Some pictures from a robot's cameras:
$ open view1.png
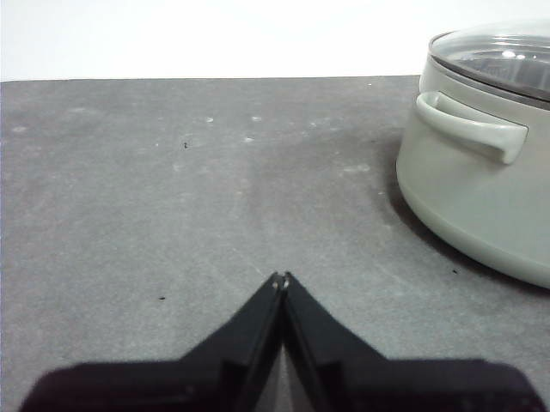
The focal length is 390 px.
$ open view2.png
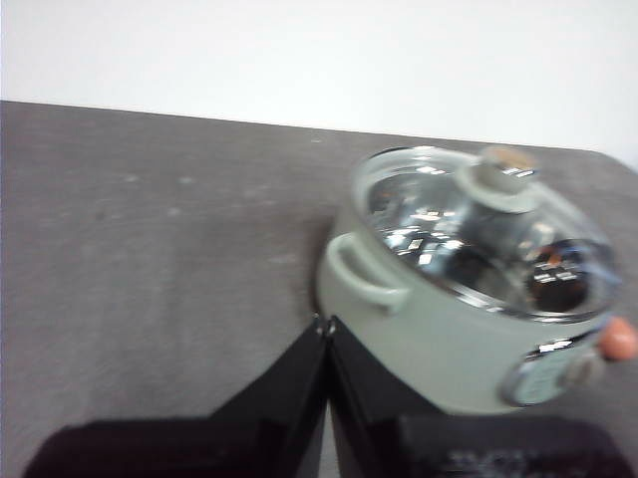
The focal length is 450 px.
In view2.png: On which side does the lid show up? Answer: Right.
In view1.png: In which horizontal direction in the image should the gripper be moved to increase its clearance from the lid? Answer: Left.
